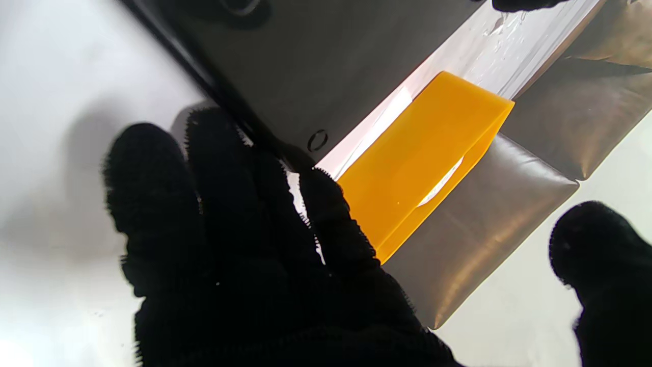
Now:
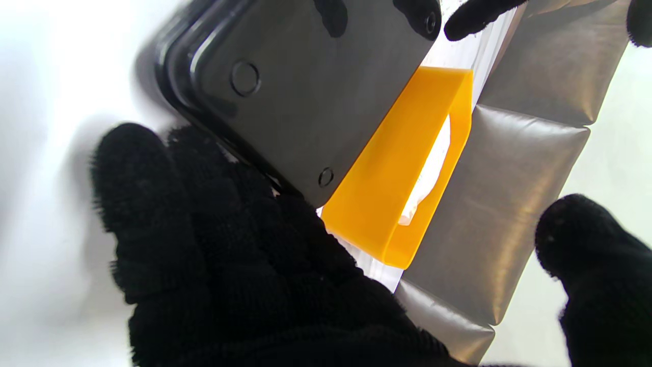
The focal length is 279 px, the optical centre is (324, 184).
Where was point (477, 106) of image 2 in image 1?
hidden
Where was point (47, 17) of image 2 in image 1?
out of view
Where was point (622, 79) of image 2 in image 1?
[625, 148]
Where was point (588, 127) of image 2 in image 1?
[578, 182]
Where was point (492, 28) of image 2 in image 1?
[533, 57]
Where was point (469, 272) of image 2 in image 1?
[426, 278]
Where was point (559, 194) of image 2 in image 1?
[529, 234]
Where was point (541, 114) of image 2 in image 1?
[542, 156]
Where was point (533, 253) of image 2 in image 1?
[487, 278]
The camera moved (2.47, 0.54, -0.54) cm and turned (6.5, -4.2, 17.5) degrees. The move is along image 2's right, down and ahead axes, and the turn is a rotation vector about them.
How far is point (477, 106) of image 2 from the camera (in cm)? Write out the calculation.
Match in image 1: hidden, so can't triangulate
Depth by eye ≈ 57.7 cm
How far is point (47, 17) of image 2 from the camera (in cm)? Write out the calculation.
Match in image 1: out of view, so can't triangulate
Depth by eye ≈ 7.5 cm
